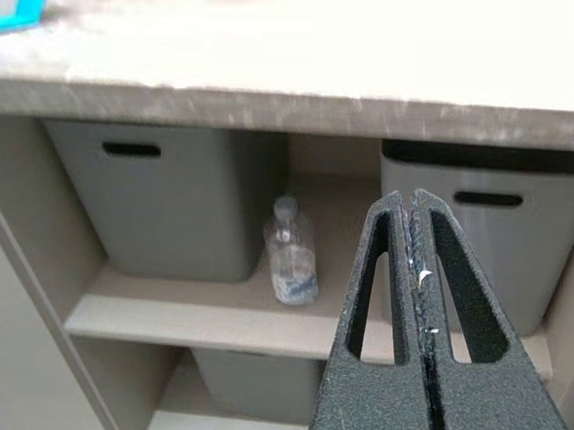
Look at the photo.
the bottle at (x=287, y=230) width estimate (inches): 2.6
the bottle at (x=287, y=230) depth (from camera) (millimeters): 702
